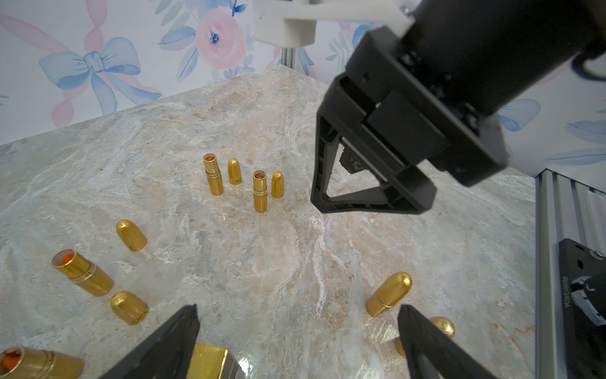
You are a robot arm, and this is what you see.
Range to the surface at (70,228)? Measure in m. 0.261 metres.
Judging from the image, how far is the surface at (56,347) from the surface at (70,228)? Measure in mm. 132 millimetres.
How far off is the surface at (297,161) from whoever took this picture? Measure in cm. 38.6 centimetres.
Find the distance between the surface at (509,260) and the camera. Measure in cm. 29.6 centimetres.
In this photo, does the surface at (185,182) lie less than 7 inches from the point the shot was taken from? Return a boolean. False
